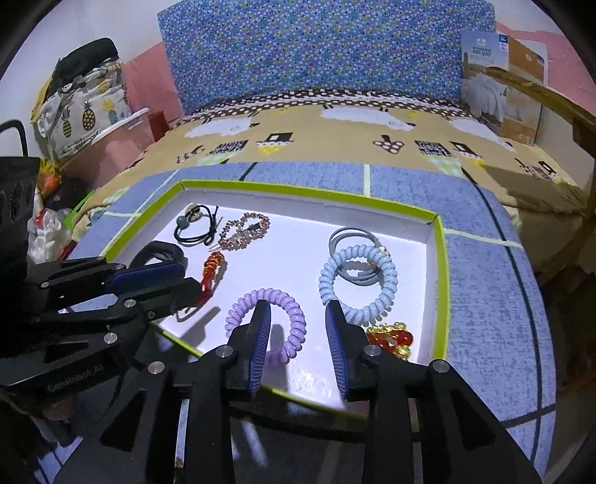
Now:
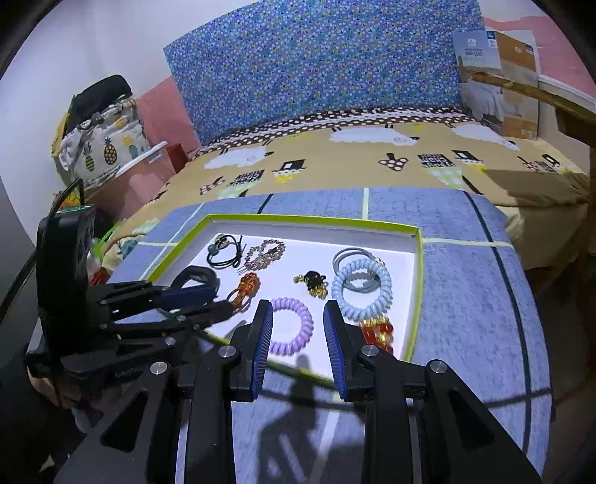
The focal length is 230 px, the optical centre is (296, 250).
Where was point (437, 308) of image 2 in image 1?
[455, 312]
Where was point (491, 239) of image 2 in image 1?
[503, 237]
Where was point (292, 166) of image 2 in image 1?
[279, 138]
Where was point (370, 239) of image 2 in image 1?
[374, 221]
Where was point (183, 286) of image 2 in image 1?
[143, 265]
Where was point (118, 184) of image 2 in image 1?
[94, 151]
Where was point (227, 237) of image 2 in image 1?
[201, 208]
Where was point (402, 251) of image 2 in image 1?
[412, 239]
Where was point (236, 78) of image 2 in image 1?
[228, 47]
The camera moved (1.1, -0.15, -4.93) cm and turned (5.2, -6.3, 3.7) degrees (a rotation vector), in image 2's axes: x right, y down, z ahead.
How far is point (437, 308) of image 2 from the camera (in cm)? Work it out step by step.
Match in image 1: (455, 312)
Lens distortion: too large to triangulate
Depth: about 16.1 cm
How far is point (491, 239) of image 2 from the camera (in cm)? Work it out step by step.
Match in image 1: (503, 237)
Lens distortion: too large to triangulate
Depth: about 19.2 cm
